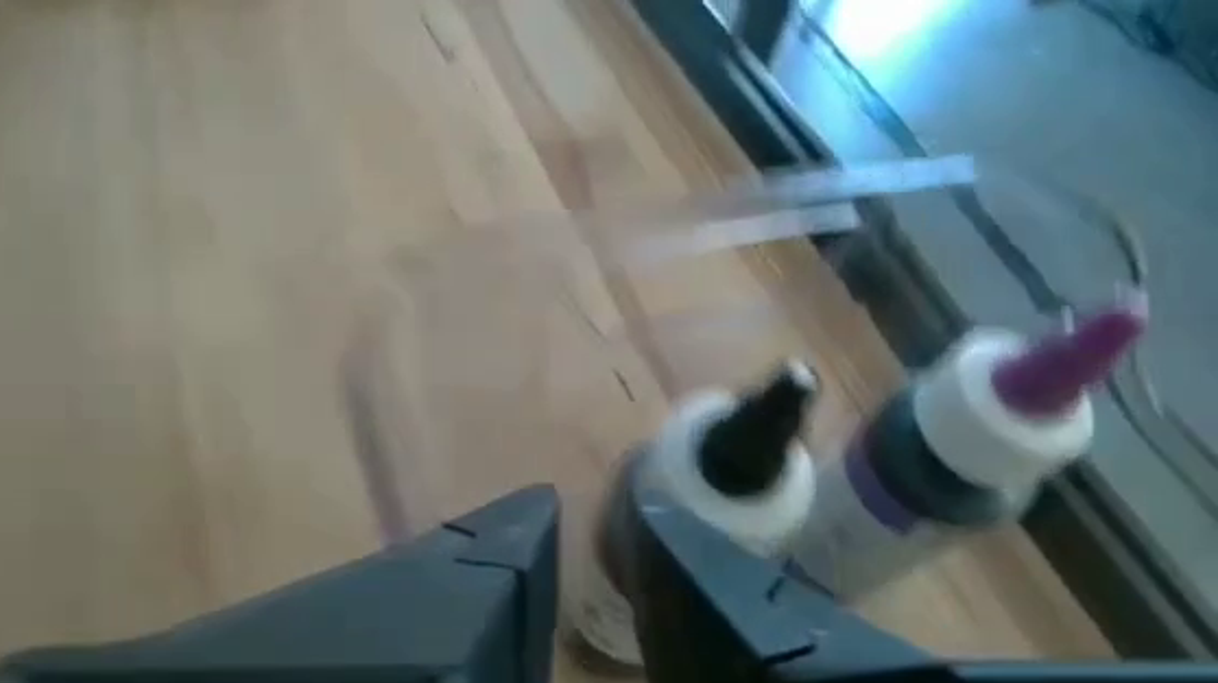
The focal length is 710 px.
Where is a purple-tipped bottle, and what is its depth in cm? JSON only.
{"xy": [939, 470], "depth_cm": 14.0}
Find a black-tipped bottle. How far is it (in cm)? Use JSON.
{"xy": [725, 459], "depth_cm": 14.3}
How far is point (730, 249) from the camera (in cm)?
28.7
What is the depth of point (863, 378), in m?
0.259
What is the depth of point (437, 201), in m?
0.282
